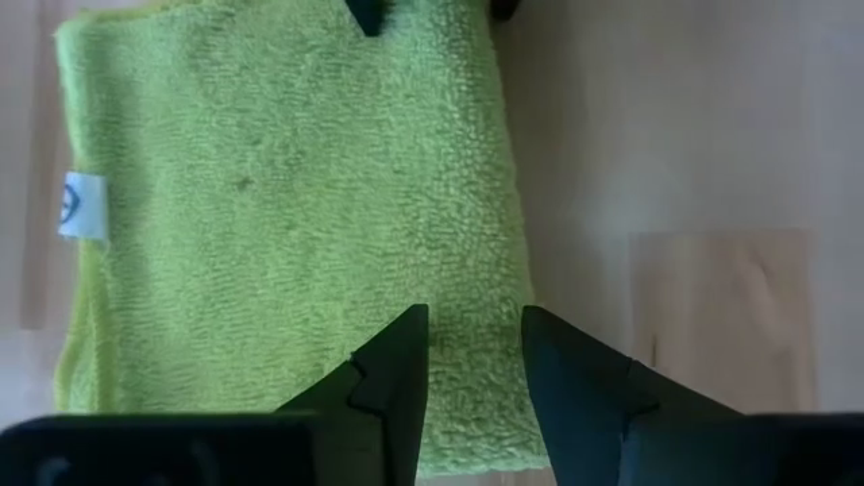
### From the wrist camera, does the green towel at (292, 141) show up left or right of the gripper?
Left!

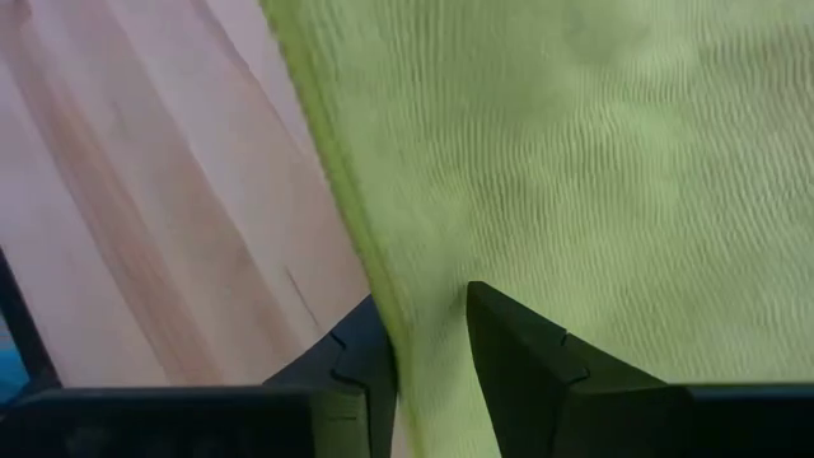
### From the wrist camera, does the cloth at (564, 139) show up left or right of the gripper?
Right!

